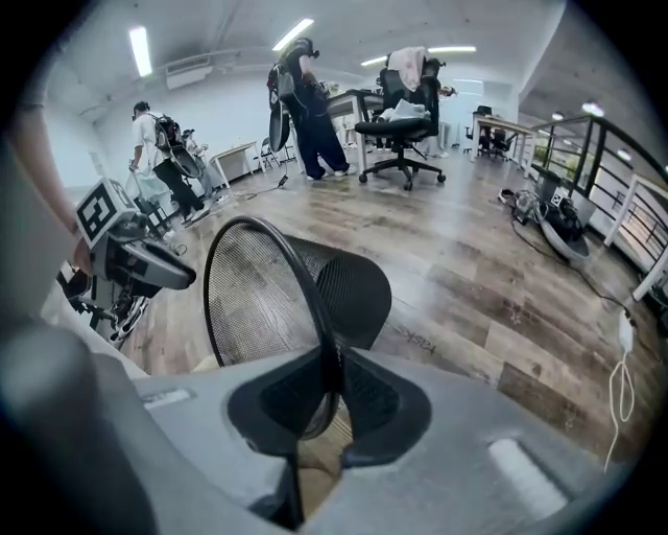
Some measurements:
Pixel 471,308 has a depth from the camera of 0.35 m.
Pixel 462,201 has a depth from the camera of 0.79 m.
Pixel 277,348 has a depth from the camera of 0.38 m.
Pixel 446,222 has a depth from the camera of 0.65 m.
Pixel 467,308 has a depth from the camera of 0.35 m.
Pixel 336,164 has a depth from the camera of 1.45 m.
